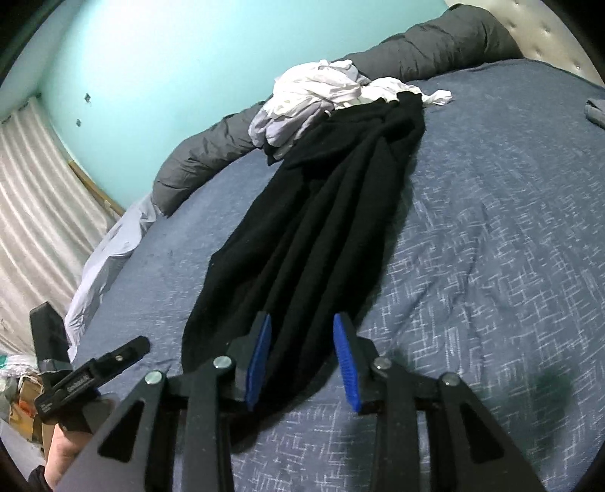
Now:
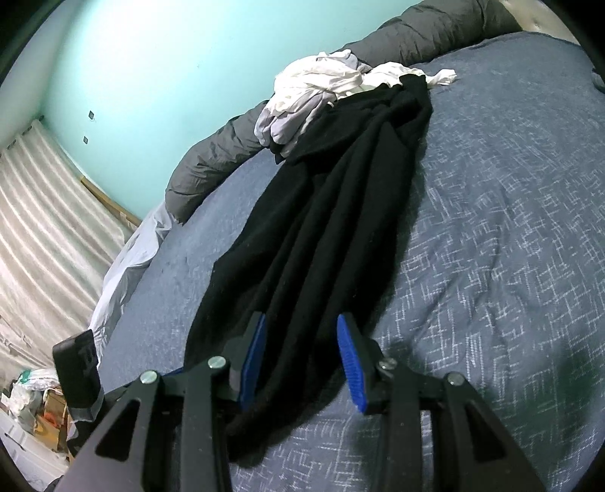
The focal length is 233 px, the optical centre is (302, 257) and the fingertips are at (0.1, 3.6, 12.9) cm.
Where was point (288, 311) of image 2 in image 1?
[283, 308]
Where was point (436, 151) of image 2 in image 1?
[424, 168]
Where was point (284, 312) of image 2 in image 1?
[279, 308]
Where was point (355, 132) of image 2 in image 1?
[351, 143]
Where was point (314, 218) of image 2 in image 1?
[310, 222]
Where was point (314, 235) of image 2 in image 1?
[310, 238]
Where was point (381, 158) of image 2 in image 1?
[375, 170]
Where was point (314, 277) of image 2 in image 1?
[308, 277]
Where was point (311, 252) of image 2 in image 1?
[306, 254]
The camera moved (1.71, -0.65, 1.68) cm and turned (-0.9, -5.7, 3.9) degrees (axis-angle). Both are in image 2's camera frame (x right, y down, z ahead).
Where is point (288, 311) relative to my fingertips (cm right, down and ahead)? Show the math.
Match in image 1: (283, 308)
Lens distortion: small
Corrected for the turn = (283, 308) rotated by (0.9, 5.7, -3.9) degrees = (310, 304)
Shift in x = 310 - 288 = 22 px
Pixels from centre = 310 - 302 = 8 px
Depth = (focal length · move right - pixels from centre · move ahead) / shift = (233 · 1.71 - 8 · 1.68) / 22 = (398.43 - 13.44) / 22 = 384.99 / 22 = 17.5 cm
Right of the camera = (x - centre x) · depth / focal length = (288 - 302) · 17.5 / 233 = -1.1 cm
Down from the camera = (y - centre y) · depth / focal length = (311 - 257) · 17.5 / 233 = 4.1 cm
From the fingertips = (right, down, depth) - fingertips = (-1.1, 4.1, 17.5) - (0.1, 3.6, 12.9) = (-1.2, 0.5, 4.6) cm
If I closed now, would that point be between the fingertips? no
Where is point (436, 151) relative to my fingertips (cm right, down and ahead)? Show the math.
Match in image 1: (424, 168)
Lens distortion: too large to triangulate
Depth by eye ≈ 22.0 cm
Right of the camera ≈ 15.7 cm
Down from the camera ≈ -12.5 cm
From the fingertips = (right, down, depth) - fingertips = (15.7, -12.5, 22.0) - (0.1, 3.6, 12.9) = (15.6, -16.1, 9.1) cm
If I closed now, would that point be between the fingertips? no
